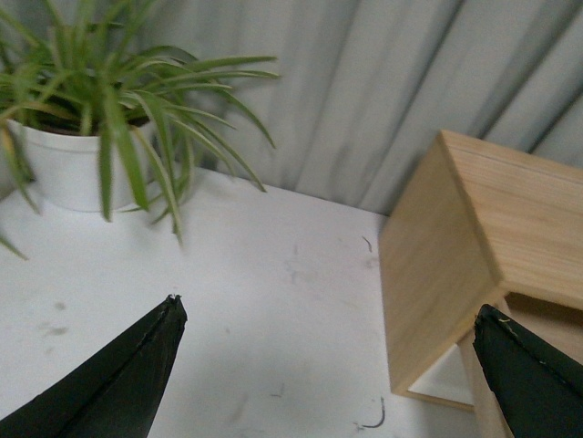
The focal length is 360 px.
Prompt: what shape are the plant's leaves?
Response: long, thin and pointed

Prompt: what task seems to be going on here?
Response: unclear, the gripper is just open over a table

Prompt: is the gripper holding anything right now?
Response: no, nothing

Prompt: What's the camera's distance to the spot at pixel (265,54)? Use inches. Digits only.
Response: 19.8

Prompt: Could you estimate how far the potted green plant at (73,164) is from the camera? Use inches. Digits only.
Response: 17.0

